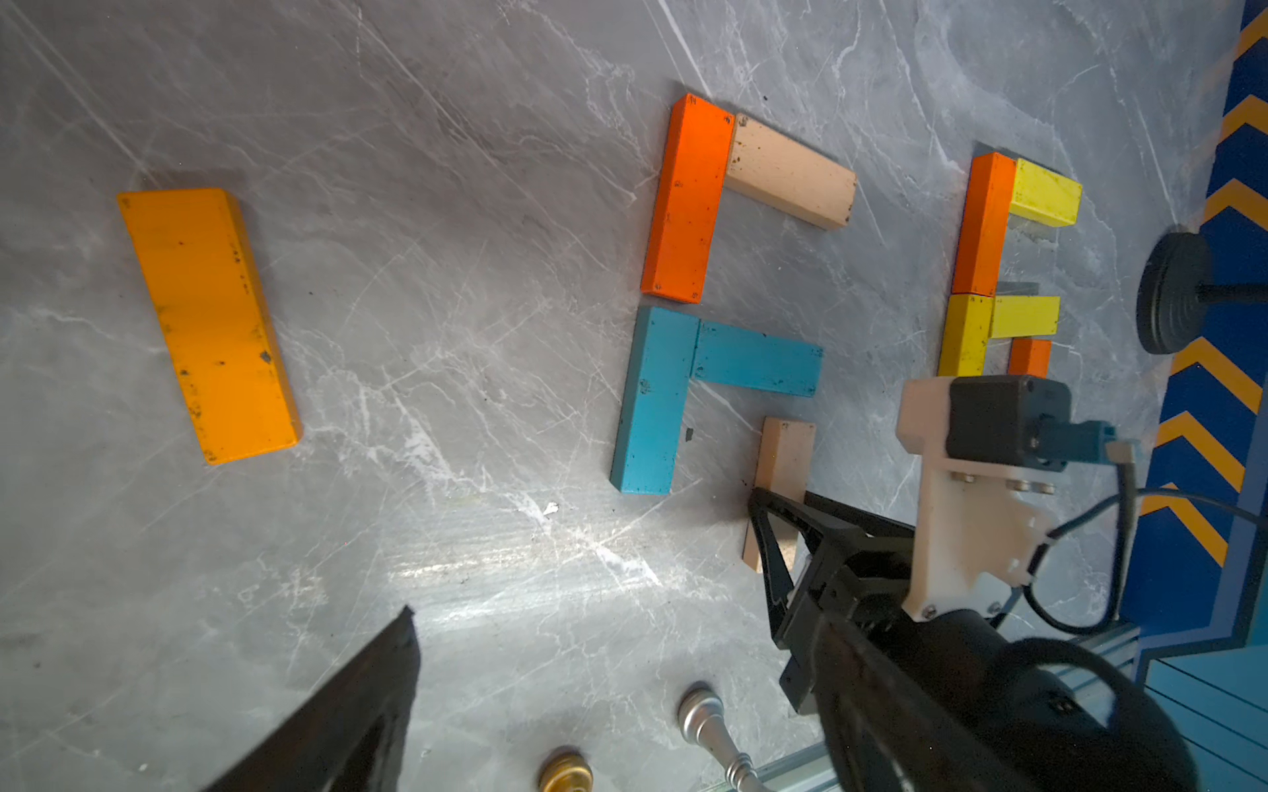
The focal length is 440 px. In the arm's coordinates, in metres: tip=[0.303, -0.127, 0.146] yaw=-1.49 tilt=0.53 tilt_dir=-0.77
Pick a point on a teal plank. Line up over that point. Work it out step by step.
Teal plank: at (658, 375)
Where the gripper would land: (510, 466)
Error right in the picture ≈ 0.072 m
Error up in the picture ≈ 0.039 m
Picture right, in the arm's axes = (cos(yaw), sin(yaw)) = (cos(-1.49), sin(-1.49)) = (0.081, -0.997)
Picture up, in the arm's axes = (-sin(yaw), cos(yaw)) = (0.997, 0.081)
Move = error right * picture right + error up * picture up = 0.072 * (0.081, -0.997) + 0.039 * (0.997, 0.081) = (0.045, -0.069) m
Goal = tip + move = (0.303, -0.127) + (0.045, -0.069) = (0.348, -0.196) m
Length of the move = sqrt(0.045^2 + (-0.069)^2) = 0.082 m
Lined up already (within 0.02 m)? 0.082 >= 0.02, so no
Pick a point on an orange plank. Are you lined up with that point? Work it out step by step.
Orange plank: at (702, 125)
Where the gripper would land: (510, 466)
Error right in the picture ≈ 0.094 m
Error up in the picture ≈ 0.153 m
Picture right, in the arm's axes = (cos(yaw), sin(yaw)) = (cos(-1.49), sin(-1.49)) = (0.081, -0.997)
Picture up, in the arm's axes = (-sin(yaw), cos(yaw)) = (0.997, 0.081)
Move = error right * picture right + error up * picture up = 0.094 * (0.081, -0.997) + 0.153 * (0.997, 0.081) = (0.160, -0.081) m
Goal = tip + move = (0.303, -0.127) + (0.160, -0.081) = (0.463, -0.208) m
Length of the move = sqrt(0.160^2 + (-0.081)^2) = 0.179 m
Lined up (within 0.02 m)? 0.179 >= 0.02, so no
